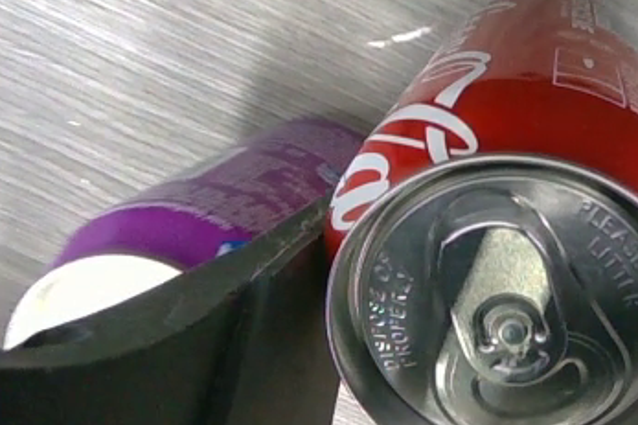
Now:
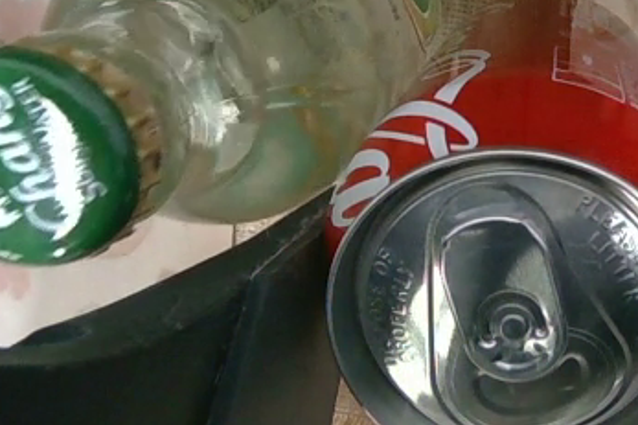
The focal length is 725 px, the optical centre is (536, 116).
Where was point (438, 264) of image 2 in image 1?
moved
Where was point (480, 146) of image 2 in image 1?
moved
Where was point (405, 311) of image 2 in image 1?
moved
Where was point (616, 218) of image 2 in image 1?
moved
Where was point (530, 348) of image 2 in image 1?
moved
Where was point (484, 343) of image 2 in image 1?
moved
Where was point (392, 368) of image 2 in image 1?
moved
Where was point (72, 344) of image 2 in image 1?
on the gripper
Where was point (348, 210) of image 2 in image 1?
on the gripper
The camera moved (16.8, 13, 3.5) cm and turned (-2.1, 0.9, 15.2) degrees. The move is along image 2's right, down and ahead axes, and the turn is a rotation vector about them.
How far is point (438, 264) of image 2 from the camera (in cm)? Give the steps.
Match in image 1: it moved, so can't triangulate
Estimated depth ~ 9.8 cm
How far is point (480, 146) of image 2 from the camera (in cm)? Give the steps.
Match in image 1: it moved, so can't triangulate
Estimated depth ~ 9.6 cm
